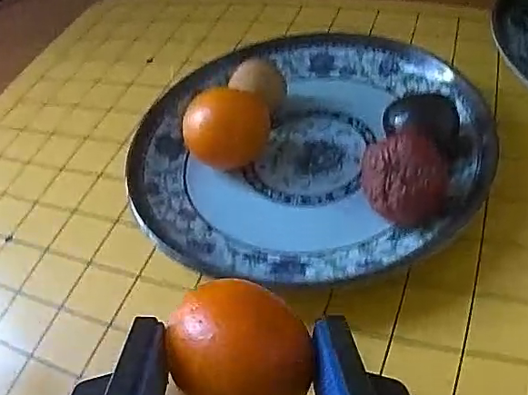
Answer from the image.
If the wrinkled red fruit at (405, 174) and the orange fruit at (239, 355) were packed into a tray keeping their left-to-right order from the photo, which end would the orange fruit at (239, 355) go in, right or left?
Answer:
left
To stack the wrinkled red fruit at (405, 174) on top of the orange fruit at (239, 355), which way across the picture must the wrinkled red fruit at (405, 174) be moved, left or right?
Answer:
left
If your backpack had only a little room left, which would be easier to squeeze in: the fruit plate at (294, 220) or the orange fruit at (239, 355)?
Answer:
the orange fruit
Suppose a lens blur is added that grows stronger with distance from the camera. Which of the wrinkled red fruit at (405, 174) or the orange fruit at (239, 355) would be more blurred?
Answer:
the wrinkled red fruit
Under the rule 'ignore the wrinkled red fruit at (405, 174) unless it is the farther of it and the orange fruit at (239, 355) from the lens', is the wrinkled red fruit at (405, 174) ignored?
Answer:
no
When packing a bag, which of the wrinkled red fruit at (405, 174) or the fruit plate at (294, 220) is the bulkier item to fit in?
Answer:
the fruit plate
